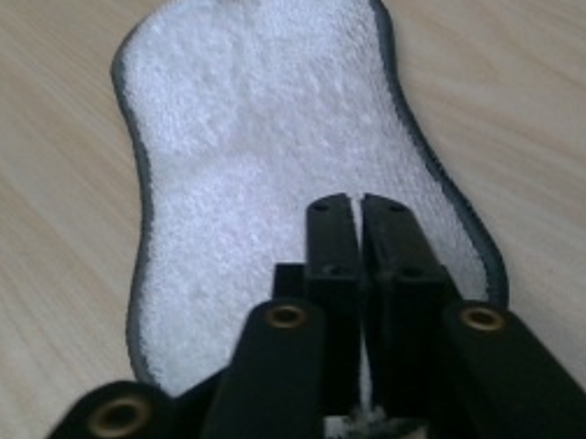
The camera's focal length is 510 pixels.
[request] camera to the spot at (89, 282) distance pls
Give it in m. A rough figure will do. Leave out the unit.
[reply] 0.16
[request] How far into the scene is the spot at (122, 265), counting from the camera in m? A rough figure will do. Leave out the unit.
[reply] 0.16
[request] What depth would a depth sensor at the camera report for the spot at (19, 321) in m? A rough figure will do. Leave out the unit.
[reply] 0.16
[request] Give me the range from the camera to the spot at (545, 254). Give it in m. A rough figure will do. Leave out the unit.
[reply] 0.14
